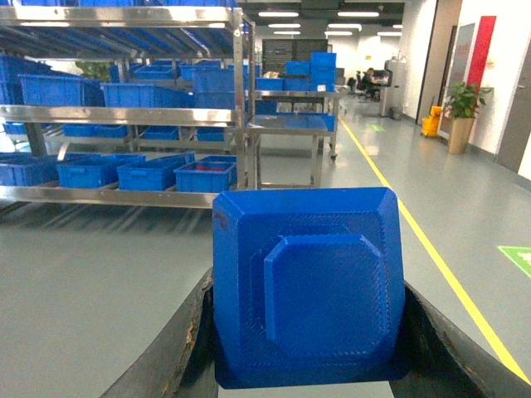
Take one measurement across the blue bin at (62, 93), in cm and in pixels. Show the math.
True span ≈ 16.6 cm
Edge pixels: (62, 75), (62, 105)
Apparent span = 105 − 75 = 30 px
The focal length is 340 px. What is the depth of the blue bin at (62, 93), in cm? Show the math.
Depth = focal length × true span ÷ apparent span = 340 × 16.6 ÷ 30 = 188.1 cm
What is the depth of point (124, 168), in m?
2.15
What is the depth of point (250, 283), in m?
0.07
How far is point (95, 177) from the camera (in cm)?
220.9
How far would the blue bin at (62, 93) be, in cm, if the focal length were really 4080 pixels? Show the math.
Depth = focal length × true span ÷ apparent span = 4080 × 16.6 ÷ 30 = 2257.6 cm
